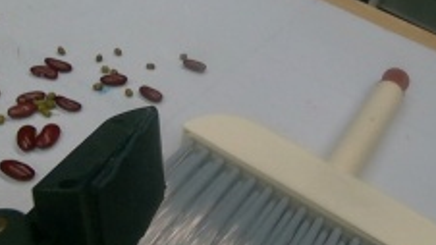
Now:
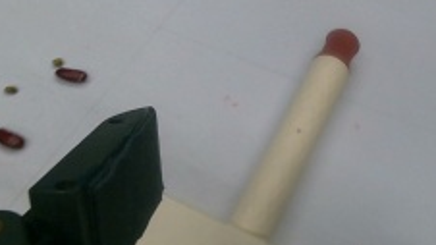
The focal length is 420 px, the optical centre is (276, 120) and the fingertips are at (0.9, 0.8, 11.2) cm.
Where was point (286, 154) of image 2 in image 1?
[364, 132]
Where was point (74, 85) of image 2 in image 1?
[195, 72]
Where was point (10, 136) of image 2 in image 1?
[153, 91]
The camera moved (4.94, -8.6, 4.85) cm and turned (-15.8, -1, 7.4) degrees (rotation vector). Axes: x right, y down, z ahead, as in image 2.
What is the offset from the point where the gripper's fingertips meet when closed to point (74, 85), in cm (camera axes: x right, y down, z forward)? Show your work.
Match in image 1: (195, 72)
Lens distortion: small
Corrected for the turn = (195, 72) rotated by (15.8, 1, -7.4) degrees = (184, -40)
Parallax in y = -40 − 85 = -125 px
Pixels from centre = -40 − 120 = -160 px
Depth = (focal length × move down − pixels from centre × move ahead) / parallax = (420 × (-8.6) − (-160) × 4.85) / (-125) = (-3612 − (-776)) / (-125) = -2836 / (-125) = 22.7 cm
Right of the camera = (x − centre x) × depth / focal length = (74 − 276) × 22.7 / 420 = -10.9 cm
Down from the camera = (y − centre y) × depth / focal length = (85 − 120) × 22.7 / 420 = -1.9 cm
From the fingertips = (right, down, depth) − fingertips = (-10.9, -1.9, 22.7) − (0.9, 0.8, 11.2) = (-11.8, -2.7, 11.5) cm
Is that point where the fingertips would close? no
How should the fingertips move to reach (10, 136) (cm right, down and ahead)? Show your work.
Match in image 1: (153, 91)
Lens distortion: small
Corrected for the turn = (153, 91) rotated by (15.8, 1, -7.4) degrees = (144, -13)
Parallax in y = -13 − 136 = -149 px
Pixels from centre = -13 − 120 = -133 px
Depth = (focal length × move down − pixels from centre × move ahead) / parallax = (420 × (-8.6) − (-133) × 4.85) / (-149) = (-3612 − (-645.05)) / (-149) = -2966.95 / (-149) = 19.9 cm
Right of the camera = (x − centre x) × depth / focal length = (10 − 276) × 19.9 / 420 = -12.6 cm
Down from the camera = (y − centre y) × depth / focal length = (136 − 120) × 19.9 / 420 = 0.8 cm
From the fingertips = (right, down, depth) − fingertips = (-12.6, 0.8, 19.9) − (0.9, 0.8, 11.2) = (-13.5, 0.0, 8.7) cm
Is that point where the fingertips would close? no
